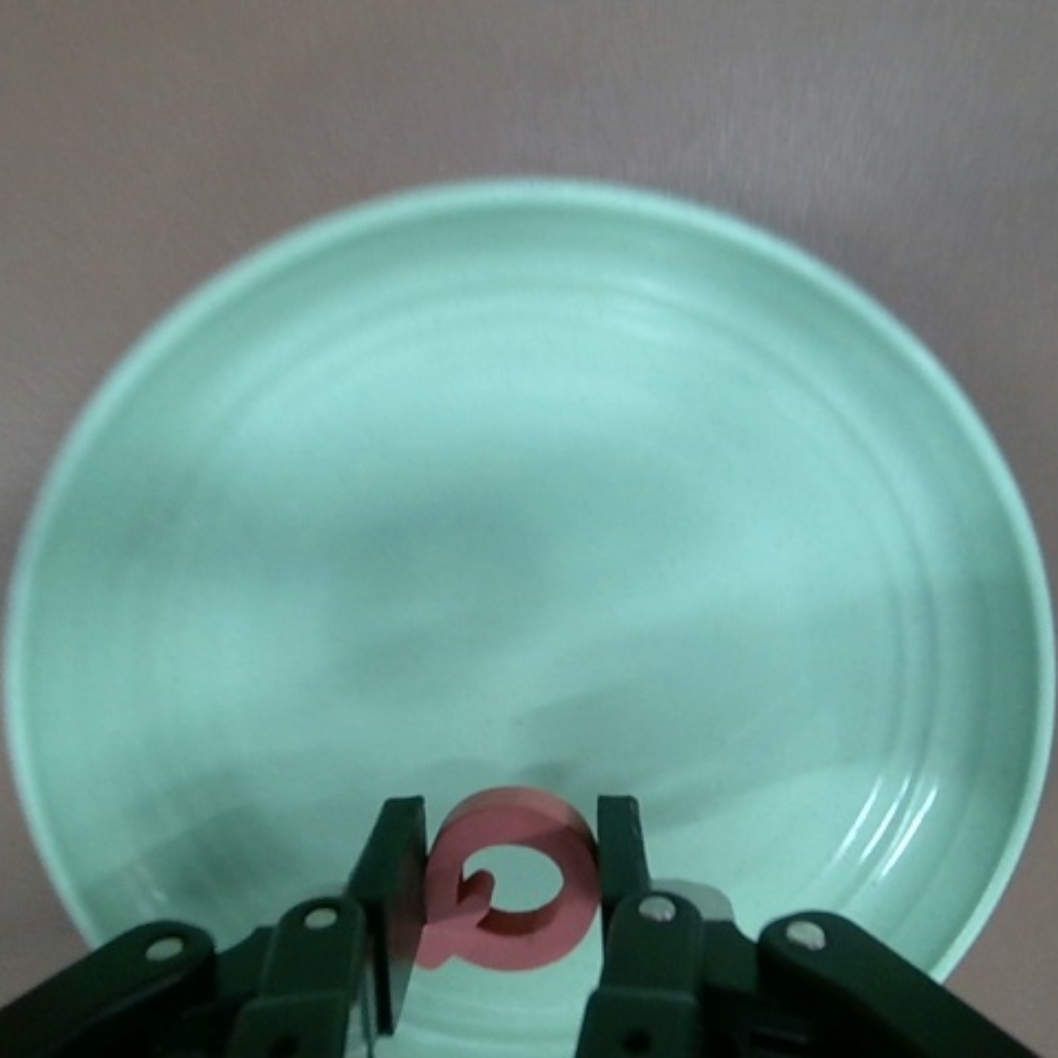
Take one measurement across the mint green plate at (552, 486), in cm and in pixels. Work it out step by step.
Real size ~ 18.3 cm
Edges: (23, 549), (1045, 591)
Size in the image = sqrt((1045 - 23)**2 + (591 - 549)**2) = 1023 px
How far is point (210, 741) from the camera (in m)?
0.181
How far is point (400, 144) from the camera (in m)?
0.163
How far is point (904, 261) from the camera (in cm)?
16.8
